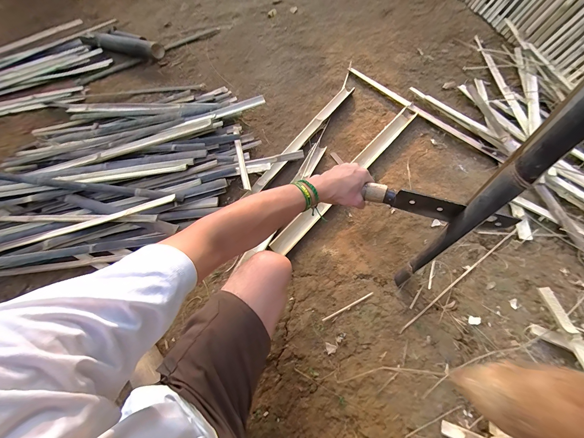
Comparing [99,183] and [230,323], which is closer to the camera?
[230,323]

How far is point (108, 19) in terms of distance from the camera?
1683 mm

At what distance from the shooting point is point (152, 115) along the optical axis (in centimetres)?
116.2

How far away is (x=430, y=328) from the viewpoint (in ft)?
2.533

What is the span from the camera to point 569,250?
87.5 centimetres

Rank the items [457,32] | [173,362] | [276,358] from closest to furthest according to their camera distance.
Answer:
[173,362], [276,358], [457,32]

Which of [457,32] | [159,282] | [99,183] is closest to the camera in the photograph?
[159,282]

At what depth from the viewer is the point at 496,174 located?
40.3 centimetres

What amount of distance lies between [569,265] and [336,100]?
108.1 cm

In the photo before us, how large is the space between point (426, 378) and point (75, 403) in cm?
77.8

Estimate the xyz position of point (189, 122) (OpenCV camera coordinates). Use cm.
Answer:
(-42.5, -39.9, 108.0)

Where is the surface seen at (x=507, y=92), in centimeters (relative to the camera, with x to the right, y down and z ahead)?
(101.0, -59.0, 122.3)

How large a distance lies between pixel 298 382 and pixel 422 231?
2.060ft

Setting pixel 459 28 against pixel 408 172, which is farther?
pixel 459 28

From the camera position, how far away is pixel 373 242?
0.909 m

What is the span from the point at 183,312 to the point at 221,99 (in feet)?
3.180

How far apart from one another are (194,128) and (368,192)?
758 mm

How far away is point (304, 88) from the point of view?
4.423 ft

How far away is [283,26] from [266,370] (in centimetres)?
189.6

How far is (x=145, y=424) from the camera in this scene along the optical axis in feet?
0.947

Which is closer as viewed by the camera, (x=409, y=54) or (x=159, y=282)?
(x=159, y=282)

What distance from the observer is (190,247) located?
0.331 m

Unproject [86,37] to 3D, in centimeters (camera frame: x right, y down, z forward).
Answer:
(-130.8, -115.7, 166.8)
